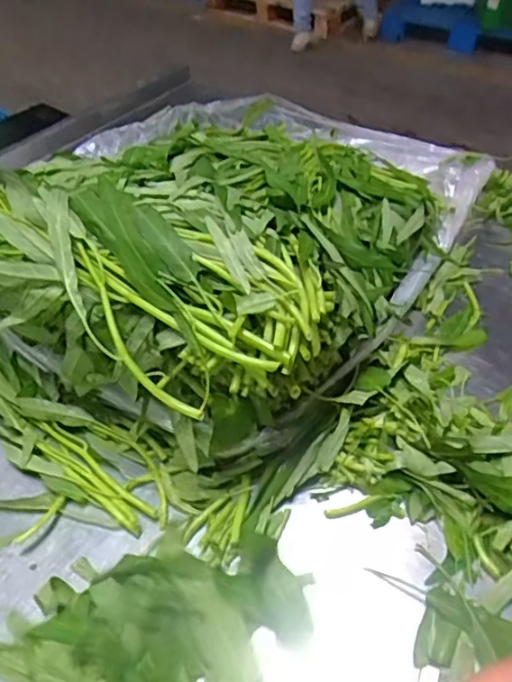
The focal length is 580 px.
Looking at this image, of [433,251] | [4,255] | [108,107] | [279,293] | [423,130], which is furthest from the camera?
[423,130]

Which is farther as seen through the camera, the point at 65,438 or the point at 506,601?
the point at 65,438

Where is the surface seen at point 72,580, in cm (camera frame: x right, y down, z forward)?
(-16.2, 21.2, 52.8)

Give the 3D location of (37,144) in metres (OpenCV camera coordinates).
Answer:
(-0.411, -0.371, 1.089)

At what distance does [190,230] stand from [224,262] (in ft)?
0.154

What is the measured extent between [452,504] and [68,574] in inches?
13.81

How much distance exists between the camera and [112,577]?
501 millimetres

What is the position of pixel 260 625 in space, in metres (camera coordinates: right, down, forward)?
(0.004, 0.228, 0.472)

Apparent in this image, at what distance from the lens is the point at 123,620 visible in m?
0.477

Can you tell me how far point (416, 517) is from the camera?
52.8 cm

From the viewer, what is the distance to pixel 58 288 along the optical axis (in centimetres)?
50.7

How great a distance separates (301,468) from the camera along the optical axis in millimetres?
553

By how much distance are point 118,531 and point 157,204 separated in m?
0.307

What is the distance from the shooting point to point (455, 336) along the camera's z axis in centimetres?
67.9

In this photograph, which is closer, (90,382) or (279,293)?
(279,293)

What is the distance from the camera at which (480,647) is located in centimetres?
45.7

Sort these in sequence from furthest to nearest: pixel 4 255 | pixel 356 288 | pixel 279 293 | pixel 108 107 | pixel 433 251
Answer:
pixel 108 107, pixel 433 251, pixel 356 288, pixel 4 255, pixel 279 293

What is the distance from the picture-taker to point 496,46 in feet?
7.552

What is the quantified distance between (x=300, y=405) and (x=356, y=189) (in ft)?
1.046

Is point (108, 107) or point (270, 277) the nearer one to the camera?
point (270, 277)

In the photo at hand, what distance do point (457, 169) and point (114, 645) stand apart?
76.5 cm

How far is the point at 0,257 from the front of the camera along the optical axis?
1.723 feet

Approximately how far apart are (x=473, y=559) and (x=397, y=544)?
0.066m
